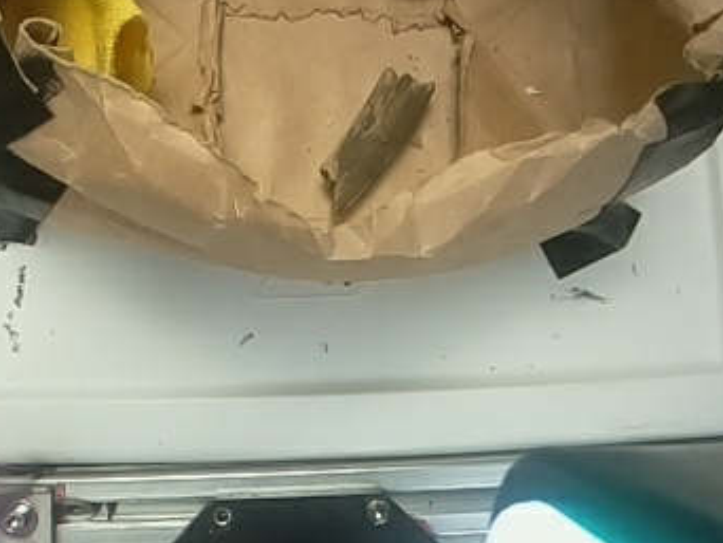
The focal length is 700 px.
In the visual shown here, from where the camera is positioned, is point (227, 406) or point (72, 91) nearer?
point (72, 91)

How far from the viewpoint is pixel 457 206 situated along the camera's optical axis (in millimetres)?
184

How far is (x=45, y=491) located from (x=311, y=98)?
196mm

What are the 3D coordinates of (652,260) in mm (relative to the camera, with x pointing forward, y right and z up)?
(322, 123, 5)

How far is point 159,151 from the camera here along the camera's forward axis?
16.3 centimetres

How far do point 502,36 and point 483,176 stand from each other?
155 mm

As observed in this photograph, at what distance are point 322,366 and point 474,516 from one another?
0.086 metres

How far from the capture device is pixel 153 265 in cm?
27.9

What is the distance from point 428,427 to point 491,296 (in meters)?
0.060

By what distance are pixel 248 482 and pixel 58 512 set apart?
7.8 centimetres

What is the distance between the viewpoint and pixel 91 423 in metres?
0.269

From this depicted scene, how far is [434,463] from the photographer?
0.293 m

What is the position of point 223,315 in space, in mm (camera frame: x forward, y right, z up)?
(283, -55, -18)

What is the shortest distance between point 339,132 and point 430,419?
0.411 ft

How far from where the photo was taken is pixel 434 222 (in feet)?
0.601

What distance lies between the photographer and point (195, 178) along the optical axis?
16.4 centimetres

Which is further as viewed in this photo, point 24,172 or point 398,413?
point 398,413

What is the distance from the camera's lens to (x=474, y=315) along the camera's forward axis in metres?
0.304

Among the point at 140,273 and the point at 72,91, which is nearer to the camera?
the point at 72,91

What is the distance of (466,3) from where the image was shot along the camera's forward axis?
314 millimetres

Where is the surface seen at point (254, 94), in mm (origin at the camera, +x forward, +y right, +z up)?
(294, -44, 76)
